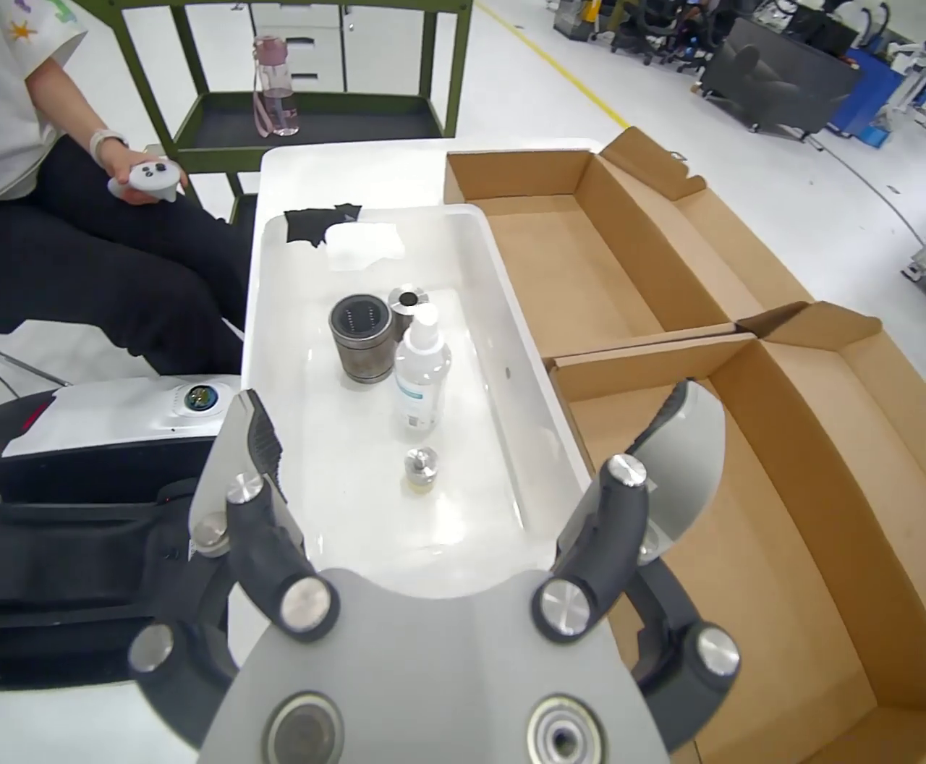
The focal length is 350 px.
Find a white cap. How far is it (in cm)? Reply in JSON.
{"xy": [422, 335], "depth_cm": 20.6}
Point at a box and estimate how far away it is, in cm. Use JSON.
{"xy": [805, 555], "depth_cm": 26.8}
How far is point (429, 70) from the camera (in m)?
1.000
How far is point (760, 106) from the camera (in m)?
2.390
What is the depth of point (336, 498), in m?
0.272
